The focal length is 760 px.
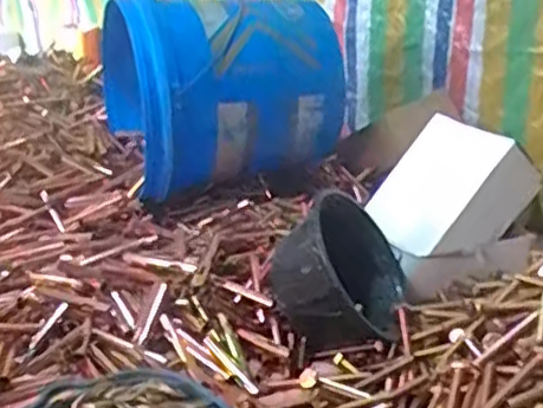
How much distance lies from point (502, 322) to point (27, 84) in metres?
0.99

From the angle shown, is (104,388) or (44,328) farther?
(44,328)

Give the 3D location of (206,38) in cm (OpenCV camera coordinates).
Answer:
(-7.9, -20.0, 91.7)

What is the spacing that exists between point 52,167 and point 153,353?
40.7 centimetres

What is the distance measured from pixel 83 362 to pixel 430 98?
677 millimetres

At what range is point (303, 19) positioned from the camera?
96.8 cm

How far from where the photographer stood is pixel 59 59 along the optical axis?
1.44 metres

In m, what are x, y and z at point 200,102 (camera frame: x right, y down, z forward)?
(-0.085, -0.122, 0.912)

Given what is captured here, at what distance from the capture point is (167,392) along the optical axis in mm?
615

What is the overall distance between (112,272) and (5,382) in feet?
0.57

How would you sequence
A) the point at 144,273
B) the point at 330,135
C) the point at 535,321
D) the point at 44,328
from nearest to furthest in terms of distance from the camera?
the point at 535,321
the point at 44,328
the point at 144,273
the point at 330,135

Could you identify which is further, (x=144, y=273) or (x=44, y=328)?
(x=144, y=273)

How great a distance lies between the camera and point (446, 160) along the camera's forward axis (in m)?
0.90

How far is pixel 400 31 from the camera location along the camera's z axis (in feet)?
3.87

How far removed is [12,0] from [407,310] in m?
2.12

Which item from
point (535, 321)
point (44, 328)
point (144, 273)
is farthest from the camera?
point (144, 273)

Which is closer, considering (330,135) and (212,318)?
(212,318)

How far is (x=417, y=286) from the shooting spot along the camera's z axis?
83.7cm

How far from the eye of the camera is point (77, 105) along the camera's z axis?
126.8 centimetres

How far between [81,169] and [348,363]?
19.75 inches

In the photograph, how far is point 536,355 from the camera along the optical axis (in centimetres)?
61.1

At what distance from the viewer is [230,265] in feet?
2.75

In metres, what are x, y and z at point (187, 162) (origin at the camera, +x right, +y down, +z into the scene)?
(-0.107, -0.053, 0.962)
